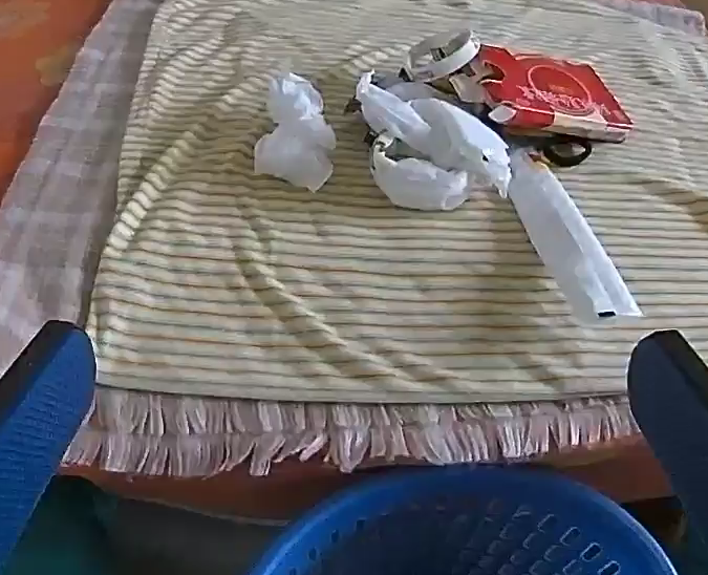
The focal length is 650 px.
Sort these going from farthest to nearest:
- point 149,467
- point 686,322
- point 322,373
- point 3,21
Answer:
point 3,21, point 686,322, point 322,373, point 149,467

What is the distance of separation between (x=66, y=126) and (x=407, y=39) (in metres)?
0.299

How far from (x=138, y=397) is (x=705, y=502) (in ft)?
0.915

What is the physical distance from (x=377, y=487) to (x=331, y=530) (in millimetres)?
41

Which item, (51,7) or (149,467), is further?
(51,7)

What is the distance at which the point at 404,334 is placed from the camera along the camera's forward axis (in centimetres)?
35.1

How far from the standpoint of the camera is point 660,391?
10.5 cm

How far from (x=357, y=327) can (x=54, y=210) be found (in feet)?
0.685

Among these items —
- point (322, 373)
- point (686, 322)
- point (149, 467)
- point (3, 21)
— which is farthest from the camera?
point (3, 21)

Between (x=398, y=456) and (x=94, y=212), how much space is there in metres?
0.234

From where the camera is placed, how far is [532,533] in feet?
1.290

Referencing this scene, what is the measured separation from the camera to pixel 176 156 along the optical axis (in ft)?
1.363

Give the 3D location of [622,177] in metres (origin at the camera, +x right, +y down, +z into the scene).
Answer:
(0.196, -0.073, 0.438)

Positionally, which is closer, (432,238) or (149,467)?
(149,467)

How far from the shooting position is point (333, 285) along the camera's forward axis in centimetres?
36.6

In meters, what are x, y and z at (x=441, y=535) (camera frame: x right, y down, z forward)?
(0.059, 0.177, 0.430)

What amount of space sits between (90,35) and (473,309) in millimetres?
413

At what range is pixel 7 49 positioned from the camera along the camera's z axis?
20.43 inches

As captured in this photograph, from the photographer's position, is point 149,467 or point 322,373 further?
point 322,373

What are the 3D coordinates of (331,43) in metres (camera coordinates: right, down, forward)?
(-0.019, -0.205, 0.519)

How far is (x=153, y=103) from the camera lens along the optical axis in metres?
0.451

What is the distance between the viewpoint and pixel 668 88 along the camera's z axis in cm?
52.5

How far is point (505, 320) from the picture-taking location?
1.177ft
